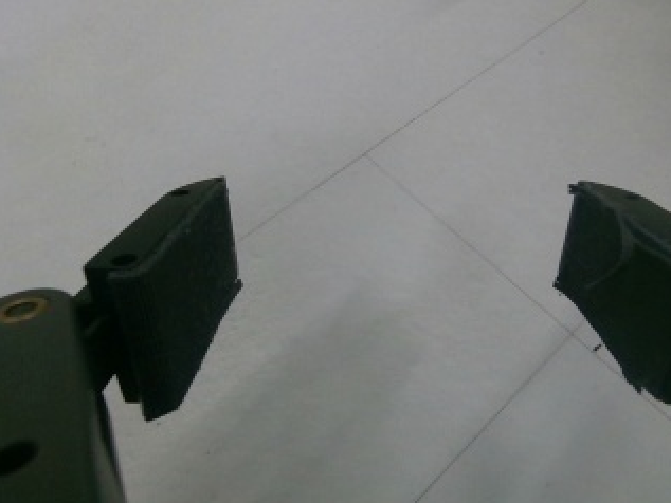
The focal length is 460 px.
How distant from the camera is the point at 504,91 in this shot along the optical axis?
177 mm

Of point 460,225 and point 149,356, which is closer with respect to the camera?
point 149,356

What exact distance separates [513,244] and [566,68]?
0.297 ft

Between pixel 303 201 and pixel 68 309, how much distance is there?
0.303ft

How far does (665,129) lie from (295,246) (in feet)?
0.47

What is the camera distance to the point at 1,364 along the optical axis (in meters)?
0.06

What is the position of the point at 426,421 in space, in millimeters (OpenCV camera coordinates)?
(24, 45, 119)

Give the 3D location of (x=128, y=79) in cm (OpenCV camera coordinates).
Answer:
(-8.4, -7.0, 19.3)

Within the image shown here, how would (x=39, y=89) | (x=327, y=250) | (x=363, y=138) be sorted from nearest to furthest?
(x=327, y=250)
(x=363, y=138)
(x=39, y=89)

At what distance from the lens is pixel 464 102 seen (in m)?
0.18

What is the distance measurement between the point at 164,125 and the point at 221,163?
0.102 feet

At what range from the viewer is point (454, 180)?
6.20 inches

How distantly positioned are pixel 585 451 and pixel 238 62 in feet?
0.61

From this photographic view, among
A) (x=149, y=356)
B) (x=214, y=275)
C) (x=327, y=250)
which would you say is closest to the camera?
(x=149, y=356)

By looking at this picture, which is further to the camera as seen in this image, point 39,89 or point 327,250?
point 39,89

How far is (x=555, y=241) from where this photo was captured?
143 mm

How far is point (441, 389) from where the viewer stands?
0.12 metres

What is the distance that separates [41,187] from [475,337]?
0.15 m

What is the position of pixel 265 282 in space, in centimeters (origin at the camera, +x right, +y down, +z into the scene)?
(-2.1, 0.9, 14.3)

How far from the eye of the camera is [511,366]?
0.409 feet

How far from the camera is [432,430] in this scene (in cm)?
11.8

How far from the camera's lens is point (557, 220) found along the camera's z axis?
0.15 metres
